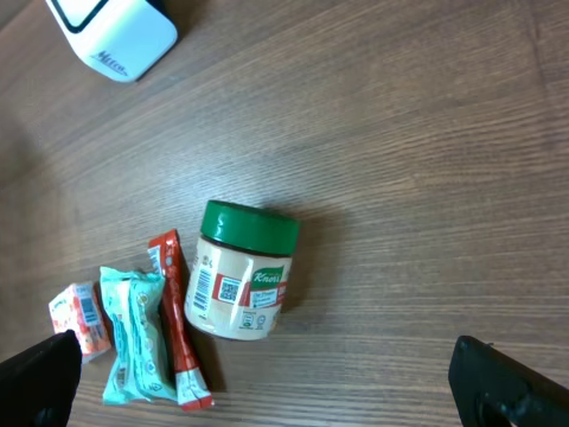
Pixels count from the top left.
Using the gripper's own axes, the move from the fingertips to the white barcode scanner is 13.1 cm to the left, 7.7 cm up and 30.2 cm forward.
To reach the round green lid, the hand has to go left.
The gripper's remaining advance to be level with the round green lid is 14.2 cm.
